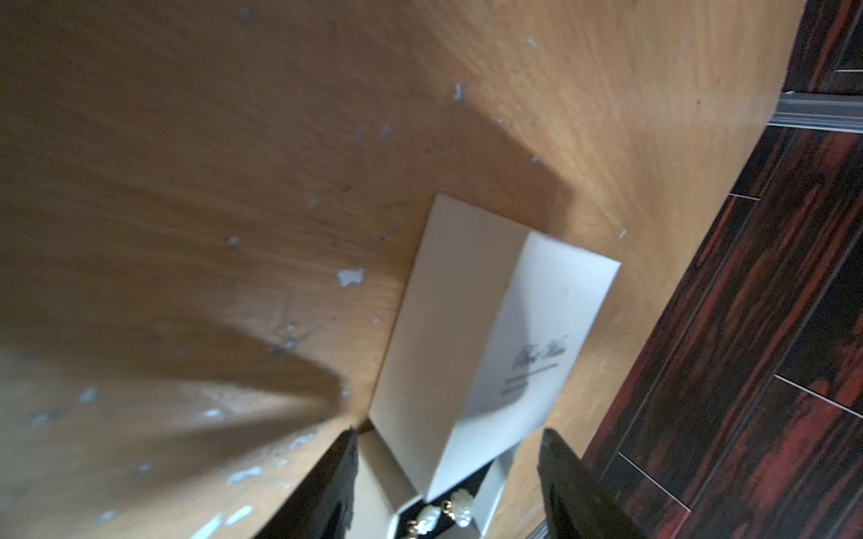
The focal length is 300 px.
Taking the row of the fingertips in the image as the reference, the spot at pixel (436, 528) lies below it.
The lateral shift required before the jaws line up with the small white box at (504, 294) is 1.7 centimeters right.
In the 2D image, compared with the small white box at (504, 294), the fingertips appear lower.
